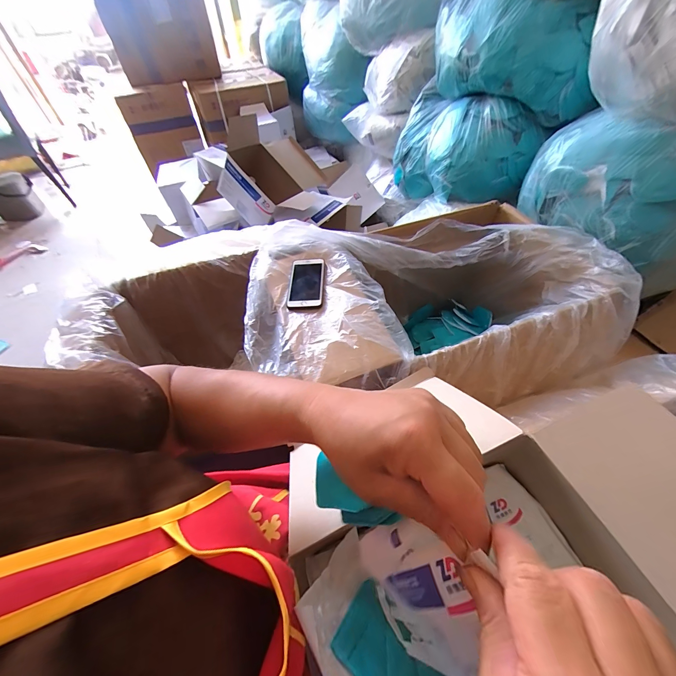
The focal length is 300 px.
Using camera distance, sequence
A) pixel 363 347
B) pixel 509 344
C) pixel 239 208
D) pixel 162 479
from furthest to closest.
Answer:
pixel 239 208 > pixel 509 344 > pixel 363 347 > pixel 162 479

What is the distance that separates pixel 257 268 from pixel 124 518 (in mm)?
593

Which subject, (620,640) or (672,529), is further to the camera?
(672,529)

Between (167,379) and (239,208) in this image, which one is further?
(239,208)

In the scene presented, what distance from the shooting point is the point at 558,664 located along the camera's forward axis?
0.341 feet

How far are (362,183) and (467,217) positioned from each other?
0.855m

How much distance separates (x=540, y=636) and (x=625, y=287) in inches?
33.81

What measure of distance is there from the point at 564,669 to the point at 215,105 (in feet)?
8.074

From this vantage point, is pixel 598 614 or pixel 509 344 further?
pixel 509 344

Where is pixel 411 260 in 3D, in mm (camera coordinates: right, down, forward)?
(209, -218, 854)

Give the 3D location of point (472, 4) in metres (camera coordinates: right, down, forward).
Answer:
(0.482, -1.197, 1.085)

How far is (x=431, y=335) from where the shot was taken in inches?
44.28

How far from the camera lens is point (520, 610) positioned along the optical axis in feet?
0.399

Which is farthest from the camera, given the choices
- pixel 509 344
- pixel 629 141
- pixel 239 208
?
pixel 239 208

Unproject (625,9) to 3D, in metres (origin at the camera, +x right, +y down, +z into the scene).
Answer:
(0.693, -0.793, 0.729)

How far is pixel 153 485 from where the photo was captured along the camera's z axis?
207 millimetres

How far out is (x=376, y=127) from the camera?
61.33 inches

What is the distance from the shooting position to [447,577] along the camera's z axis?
0.602 feet

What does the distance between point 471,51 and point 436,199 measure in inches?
18.99

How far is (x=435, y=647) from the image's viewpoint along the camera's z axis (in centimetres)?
25.6

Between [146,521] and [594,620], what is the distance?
22.5 centimetres

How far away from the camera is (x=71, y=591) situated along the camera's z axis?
0.138 meters

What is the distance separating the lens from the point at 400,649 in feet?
0.810
